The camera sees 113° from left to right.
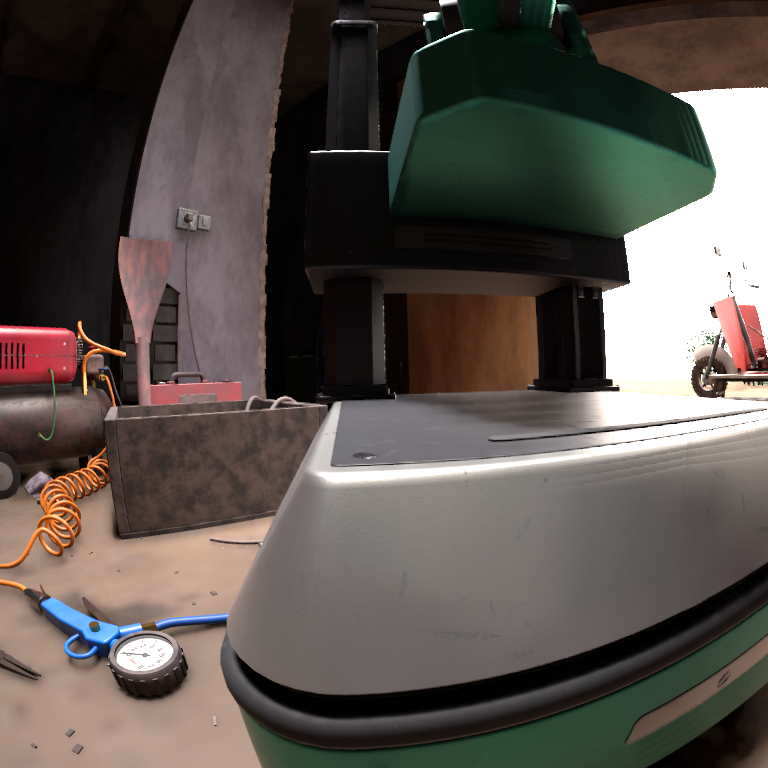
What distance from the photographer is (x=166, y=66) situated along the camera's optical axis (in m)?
1.092

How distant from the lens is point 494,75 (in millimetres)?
222

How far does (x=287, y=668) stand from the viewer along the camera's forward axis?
9.5cm

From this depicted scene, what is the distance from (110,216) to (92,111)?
3.388 ft

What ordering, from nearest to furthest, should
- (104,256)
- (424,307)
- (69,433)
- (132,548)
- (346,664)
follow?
1. (346,664)
2. (132,548)
3. (69,433)
4. (424,307)
5. (104,256)

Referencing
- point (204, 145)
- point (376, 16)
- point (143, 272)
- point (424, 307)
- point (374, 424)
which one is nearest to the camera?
point (374, 424)

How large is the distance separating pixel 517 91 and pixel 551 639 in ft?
1.092

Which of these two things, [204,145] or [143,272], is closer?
[143,272]

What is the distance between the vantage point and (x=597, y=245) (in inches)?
18.98

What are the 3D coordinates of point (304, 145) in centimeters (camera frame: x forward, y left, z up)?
(278.3, 66.4, 199.1)

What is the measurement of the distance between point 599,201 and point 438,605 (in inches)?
17.85

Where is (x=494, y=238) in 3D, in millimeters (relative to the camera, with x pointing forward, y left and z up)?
(465, -143, 188)

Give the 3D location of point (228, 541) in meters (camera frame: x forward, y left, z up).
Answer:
(0.592, 0.266, -0.269)

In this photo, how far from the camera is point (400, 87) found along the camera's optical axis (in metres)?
2.068

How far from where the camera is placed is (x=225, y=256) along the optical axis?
1.415m

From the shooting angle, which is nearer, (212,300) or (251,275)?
(212,300)

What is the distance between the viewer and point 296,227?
9.304 feet

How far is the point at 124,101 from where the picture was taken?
220.3 centimetres

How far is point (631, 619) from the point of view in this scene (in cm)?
10.3

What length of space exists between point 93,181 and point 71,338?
7.807 ft

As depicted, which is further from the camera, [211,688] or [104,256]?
[104,256]

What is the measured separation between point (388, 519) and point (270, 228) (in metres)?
3.401

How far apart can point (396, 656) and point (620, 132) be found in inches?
14.85
